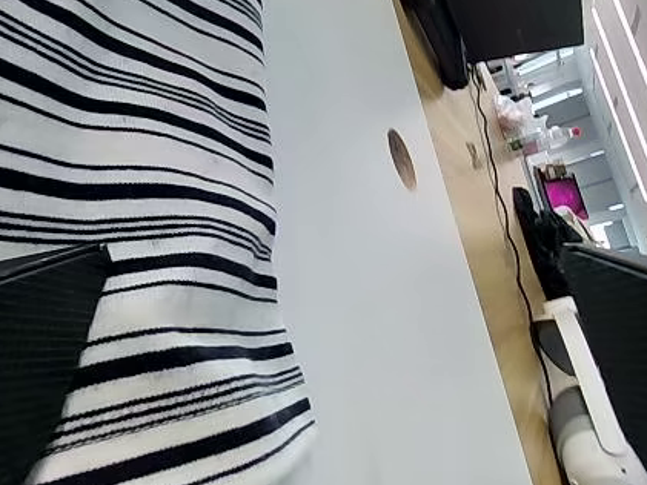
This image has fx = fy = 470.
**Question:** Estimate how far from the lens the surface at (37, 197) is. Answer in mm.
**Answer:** About 101 millimetres.

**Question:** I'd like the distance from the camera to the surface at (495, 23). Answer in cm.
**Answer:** About 89.9 centimetres.

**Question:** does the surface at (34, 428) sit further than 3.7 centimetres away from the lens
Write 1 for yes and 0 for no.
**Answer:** 1

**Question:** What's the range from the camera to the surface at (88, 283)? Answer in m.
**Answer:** About 0.097 metres.

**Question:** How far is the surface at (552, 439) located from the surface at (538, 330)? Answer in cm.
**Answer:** About 16.8 centimetres.

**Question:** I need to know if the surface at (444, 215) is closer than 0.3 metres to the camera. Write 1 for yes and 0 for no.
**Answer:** 0

